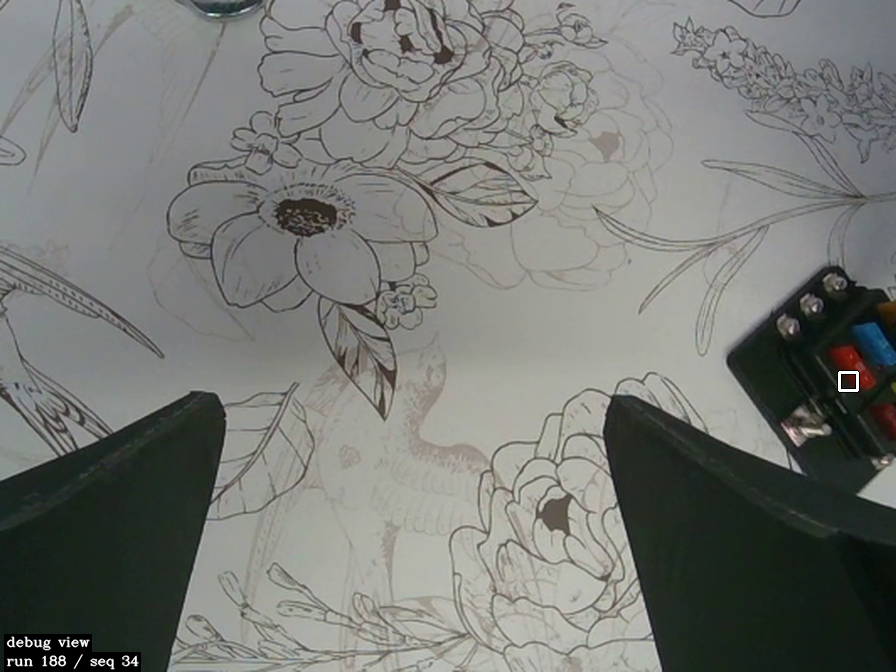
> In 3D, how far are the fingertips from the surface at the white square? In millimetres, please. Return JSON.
{"result_mm": 217}
